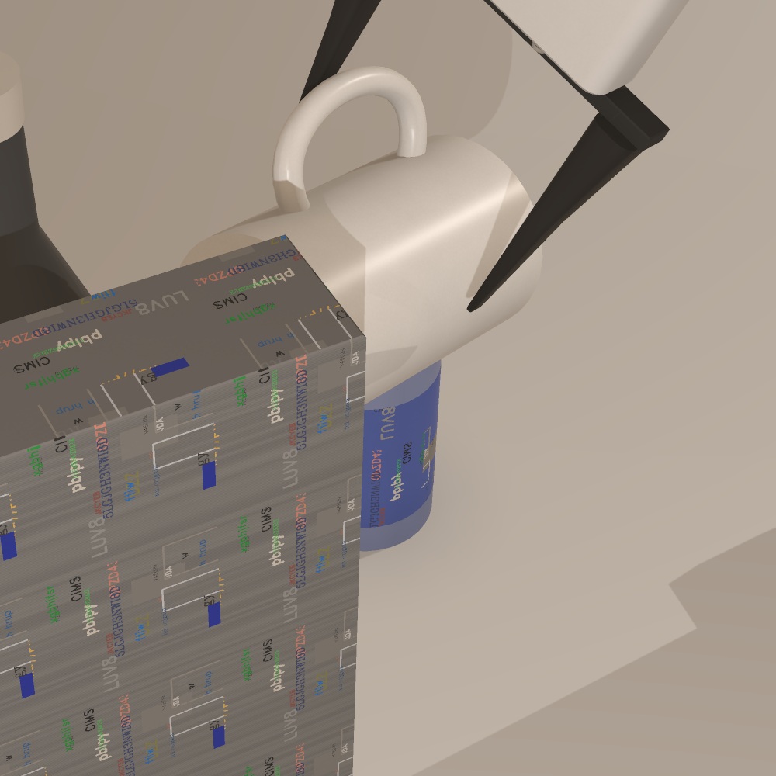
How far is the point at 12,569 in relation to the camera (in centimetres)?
59.4

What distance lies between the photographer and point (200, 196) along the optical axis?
3.652ft

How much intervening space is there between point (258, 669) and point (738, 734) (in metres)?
0.27

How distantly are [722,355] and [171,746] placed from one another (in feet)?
1.45

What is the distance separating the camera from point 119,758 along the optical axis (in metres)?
0.67

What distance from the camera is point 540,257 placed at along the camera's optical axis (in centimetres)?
76.1

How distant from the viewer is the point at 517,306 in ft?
2.52

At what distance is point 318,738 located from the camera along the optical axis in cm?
71.9

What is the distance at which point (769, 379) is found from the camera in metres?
1.02

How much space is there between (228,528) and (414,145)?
182 millimetres

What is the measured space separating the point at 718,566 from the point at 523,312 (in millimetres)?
182

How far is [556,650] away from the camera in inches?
35.42

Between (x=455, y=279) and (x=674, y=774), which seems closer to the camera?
(x=455, y=279)

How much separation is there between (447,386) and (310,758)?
321 mm

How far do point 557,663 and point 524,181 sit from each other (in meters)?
0.32

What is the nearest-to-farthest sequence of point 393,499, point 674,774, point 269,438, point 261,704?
point 269,438
point 261,704
point 674,774
point 393,499

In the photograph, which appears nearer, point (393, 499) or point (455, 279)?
point (455, 279)

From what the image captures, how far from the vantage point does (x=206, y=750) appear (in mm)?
692

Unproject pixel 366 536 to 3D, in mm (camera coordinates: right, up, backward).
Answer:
(-9, -64, -931)

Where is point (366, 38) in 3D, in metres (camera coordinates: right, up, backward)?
(-0.012, 0.198, -1.222)

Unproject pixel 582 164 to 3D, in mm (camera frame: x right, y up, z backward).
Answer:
(59, 68, -654)

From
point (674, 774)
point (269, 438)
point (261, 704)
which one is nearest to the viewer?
point (269, 438)
